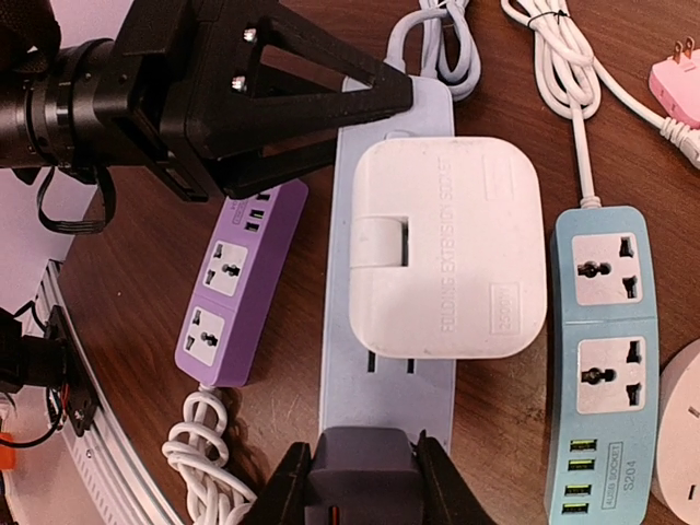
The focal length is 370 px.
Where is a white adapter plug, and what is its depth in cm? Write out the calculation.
Location: (448, 270)
Edge pixels: (351, 248), (544, 248)
Size in the image = 544 − 351 = 193 px
Actual size ≈ 5.3 cm
Distance from the camera = focal length × actual size / size in the image = 370 × 5.3 / 193 = 10.2 cm
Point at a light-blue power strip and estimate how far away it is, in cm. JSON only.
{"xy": [606, 350], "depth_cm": 13.7}
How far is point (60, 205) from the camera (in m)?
0.444
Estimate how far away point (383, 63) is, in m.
0.129
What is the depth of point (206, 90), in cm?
10.1
